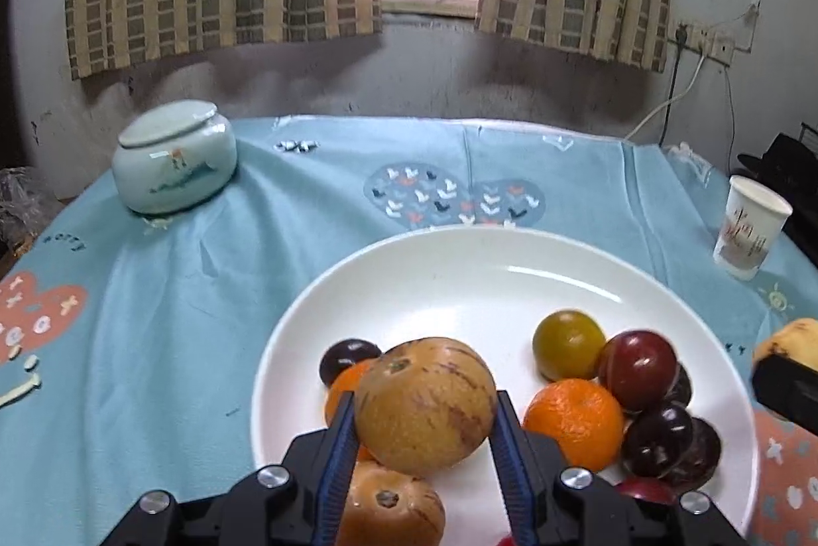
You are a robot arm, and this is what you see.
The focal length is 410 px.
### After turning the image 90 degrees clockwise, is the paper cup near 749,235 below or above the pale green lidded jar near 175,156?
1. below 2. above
1

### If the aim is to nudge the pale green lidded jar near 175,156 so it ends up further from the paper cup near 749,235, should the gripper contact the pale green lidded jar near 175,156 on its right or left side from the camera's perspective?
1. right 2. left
1

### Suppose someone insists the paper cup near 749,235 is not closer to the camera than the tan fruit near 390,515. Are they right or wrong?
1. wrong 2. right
2

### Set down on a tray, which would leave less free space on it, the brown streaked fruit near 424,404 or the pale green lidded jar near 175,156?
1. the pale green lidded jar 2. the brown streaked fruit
1

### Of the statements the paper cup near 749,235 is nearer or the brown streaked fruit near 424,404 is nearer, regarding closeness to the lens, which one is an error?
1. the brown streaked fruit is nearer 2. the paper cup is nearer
2

